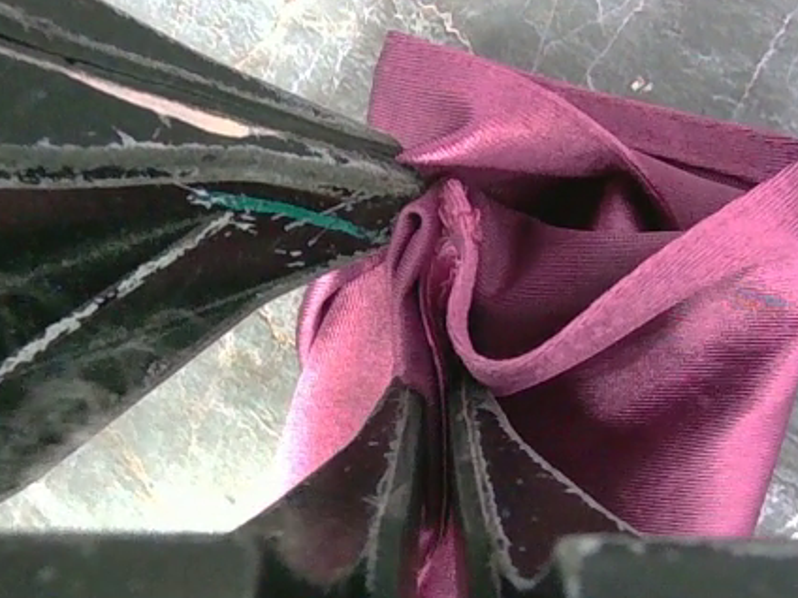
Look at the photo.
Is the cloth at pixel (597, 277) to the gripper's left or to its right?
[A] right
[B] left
A
